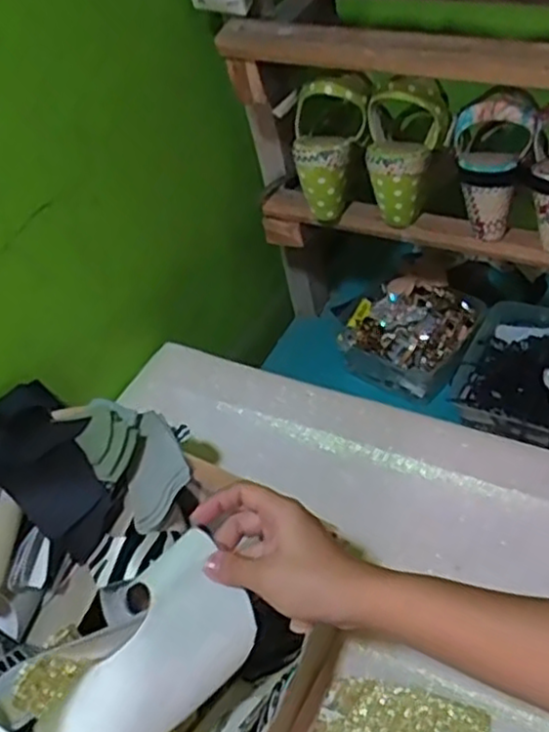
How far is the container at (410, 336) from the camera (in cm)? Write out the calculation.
Endpoints: (335, 310), (485, 310)
Physical span ≈ 19.7 cm
Apparent span = 485 − 335 = 150 px
Focal length ≈ 720 px
Depth = focal length × physical span / apparent span = 720 × 19.7 / 150 = 94.6 cm
